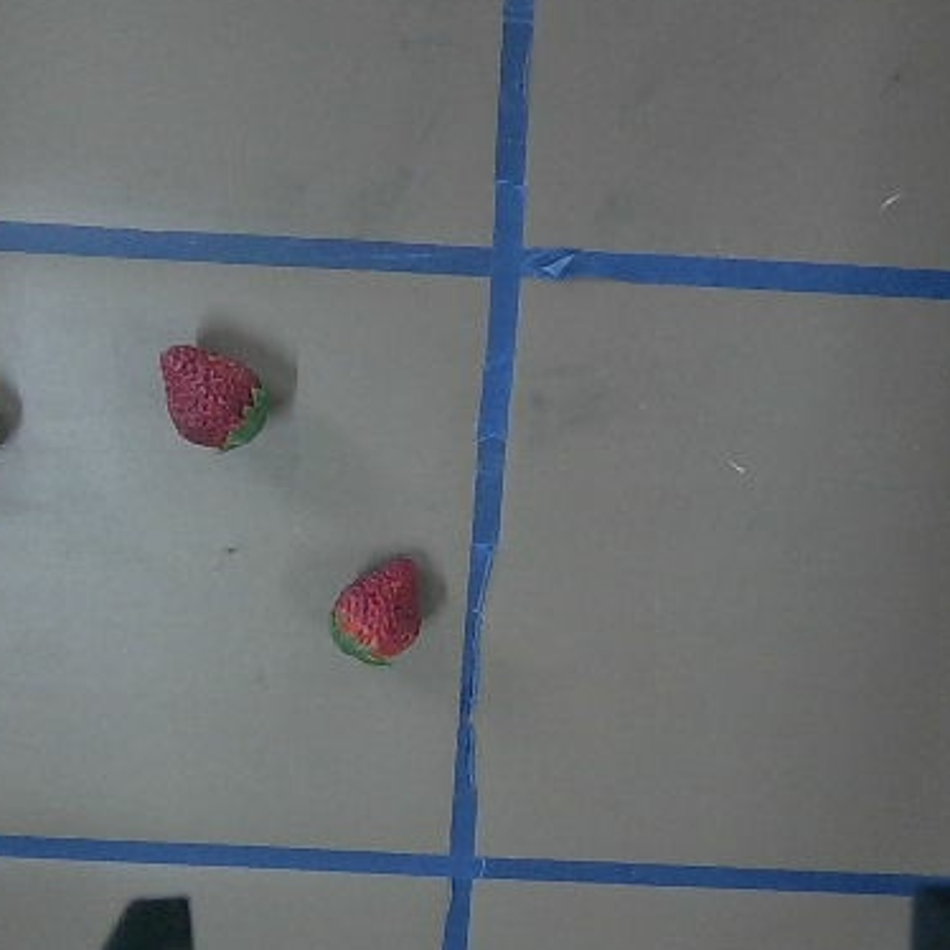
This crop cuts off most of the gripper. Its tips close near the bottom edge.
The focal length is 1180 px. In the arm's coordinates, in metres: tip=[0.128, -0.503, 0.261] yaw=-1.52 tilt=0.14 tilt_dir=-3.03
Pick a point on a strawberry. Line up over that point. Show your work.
Strawberry: pixel (377, 618)
Where the gripper would land: (490, 477)
Gap right in the picture ≈ -0.040 m
Gap up in the picture ≈ -0.043 m
Picture right, in the arm's axes = (cos(yaw), sin(yaw)) = (cos(-1.52), sin(-1.52)) = (0.051, -0.999)
Picture up, in the arm's axes = (-sin(yaw), cos(yaw)) = (0.999, 0.051)
Move = gap right × picture right + gap up × picture up = -0.040 × (0.051, -0.999) + (-0.043) × (0.999, 0.051) = (-0.045, 0.038) m
Target = tip + move = (0.128, -0.503) + (-0.045, 0.038) = (0.083, -0.465) m
Distance to move = √((-0.045)² + 0.038²) = 0.059 m
Lined up before the move (within 0.02 m)? 0.059 ≥ 0.02, so no
